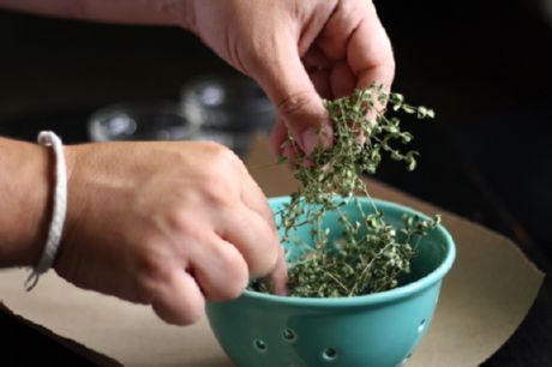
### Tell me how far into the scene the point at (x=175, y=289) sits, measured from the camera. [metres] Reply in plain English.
Looks like 0.558 m.

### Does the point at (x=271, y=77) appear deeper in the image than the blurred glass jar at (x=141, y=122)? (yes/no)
No

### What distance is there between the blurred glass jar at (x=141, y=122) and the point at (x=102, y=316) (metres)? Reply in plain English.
Just about 0.354 m.

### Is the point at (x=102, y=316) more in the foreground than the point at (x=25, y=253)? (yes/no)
No

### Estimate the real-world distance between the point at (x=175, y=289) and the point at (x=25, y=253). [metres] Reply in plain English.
Somewhere around 0.060 m.

